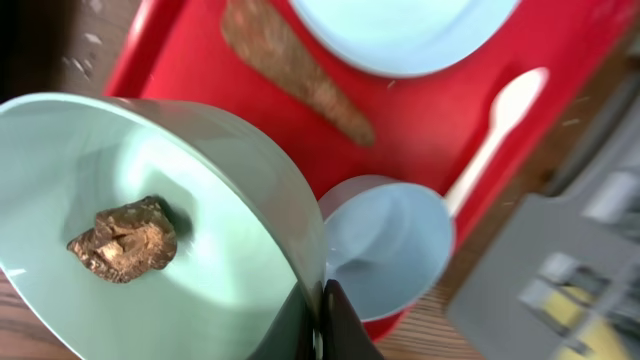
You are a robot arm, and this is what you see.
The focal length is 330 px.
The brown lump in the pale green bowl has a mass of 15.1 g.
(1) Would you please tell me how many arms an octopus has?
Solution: An octopus has eight arms.
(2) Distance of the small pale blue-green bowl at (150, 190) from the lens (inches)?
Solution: 5.3
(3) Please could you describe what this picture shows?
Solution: A black gripper is near a pale green bowl holding a rough brown lump, beside a red tray with a long brown root-like item, a white spoon and pale blue dishes.
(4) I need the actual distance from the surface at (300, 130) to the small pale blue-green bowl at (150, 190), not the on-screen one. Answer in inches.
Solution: 4.6
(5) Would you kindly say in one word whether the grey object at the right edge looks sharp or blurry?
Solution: Blurry
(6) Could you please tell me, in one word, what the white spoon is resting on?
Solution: Tray
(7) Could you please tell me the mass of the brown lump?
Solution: 15.1 g
